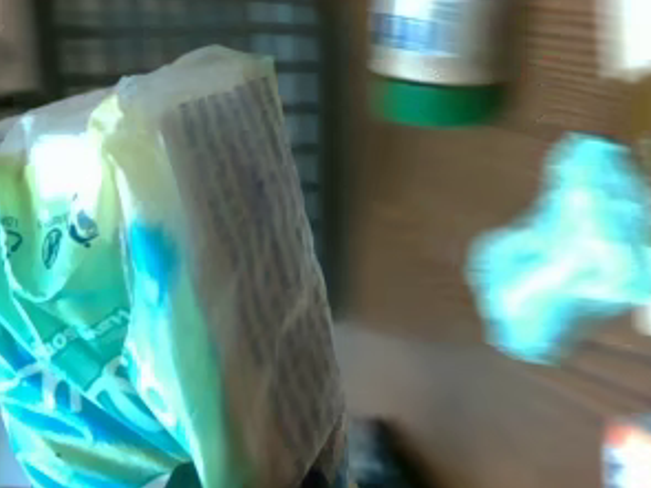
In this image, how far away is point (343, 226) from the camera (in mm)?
699

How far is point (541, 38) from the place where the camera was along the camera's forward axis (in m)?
0.378

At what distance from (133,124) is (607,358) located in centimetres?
32.7

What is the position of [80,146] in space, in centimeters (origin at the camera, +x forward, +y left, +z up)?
(7.9, 2.8, 1.1)

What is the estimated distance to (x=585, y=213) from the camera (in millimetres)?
324

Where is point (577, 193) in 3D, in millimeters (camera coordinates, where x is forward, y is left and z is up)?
(328, -112, 23)

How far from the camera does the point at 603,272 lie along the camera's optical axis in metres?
0.316

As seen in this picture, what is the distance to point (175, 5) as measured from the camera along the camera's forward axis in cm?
56.3

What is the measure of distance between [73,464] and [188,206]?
42 mm

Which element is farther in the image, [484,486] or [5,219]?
[484,486]

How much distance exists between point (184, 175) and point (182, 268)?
0.033 ft

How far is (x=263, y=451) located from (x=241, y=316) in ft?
0.052

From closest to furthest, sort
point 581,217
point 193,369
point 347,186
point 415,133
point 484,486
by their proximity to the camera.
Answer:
point 193,369
point 581,217
point 484,486
point 415,133
point 347,186

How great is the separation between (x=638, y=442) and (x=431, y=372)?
0.242 metres

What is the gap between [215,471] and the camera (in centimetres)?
7.8

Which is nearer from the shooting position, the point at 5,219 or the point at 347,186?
the point at 5,219

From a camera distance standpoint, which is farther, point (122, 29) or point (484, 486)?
point (122, 29)

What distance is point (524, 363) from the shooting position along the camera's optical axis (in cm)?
42.5

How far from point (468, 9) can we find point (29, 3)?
0.330 meters

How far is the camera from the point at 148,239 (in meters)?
0.075

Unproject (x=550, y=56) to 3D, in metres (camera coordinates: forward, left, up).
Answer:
(0.371, -0.113, 0.095)

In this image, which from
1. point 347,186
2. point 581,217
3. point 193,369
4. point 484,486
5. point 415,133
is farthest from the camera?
point 347,186

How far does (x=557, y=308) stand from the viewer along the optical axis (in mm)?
346
